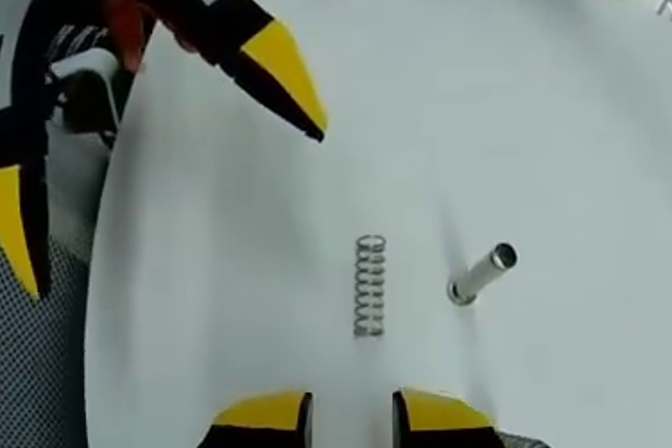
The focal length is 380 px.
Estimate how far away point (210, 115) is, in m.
0.245
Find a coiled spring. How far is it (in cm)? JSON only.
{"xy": [370, 244], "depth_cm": 20.8}
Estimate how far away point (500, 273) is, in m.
0.152
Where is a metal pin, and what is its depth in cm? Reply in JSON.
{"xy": [497, 262], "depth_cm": 14.7}
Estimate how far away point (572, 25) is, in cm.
33.0
